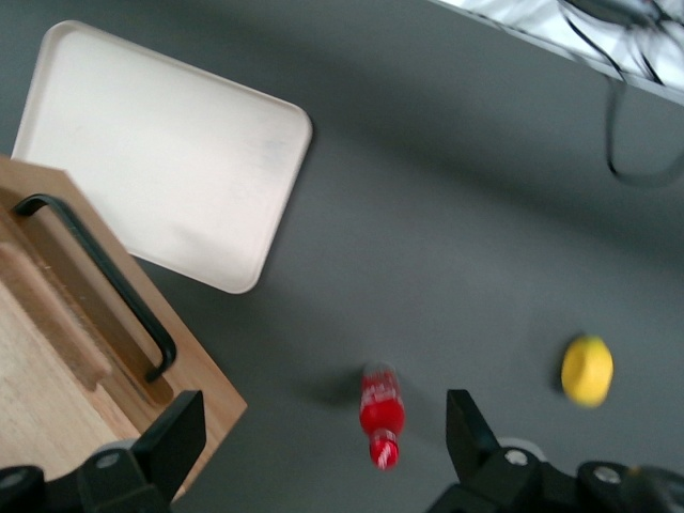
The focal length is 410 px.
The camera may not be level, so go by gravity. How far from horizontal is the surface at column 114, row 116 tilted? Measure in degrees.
0°.
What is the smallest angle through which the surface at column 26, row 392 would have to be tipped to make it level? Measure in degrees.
13°.
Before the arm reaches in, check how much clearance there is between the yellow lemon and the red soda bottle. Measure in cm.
22.0 cm.
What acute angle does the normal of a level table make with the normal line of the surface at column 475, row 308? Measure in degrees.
0°.
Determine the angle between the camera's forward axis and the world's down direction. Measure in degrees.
6°.
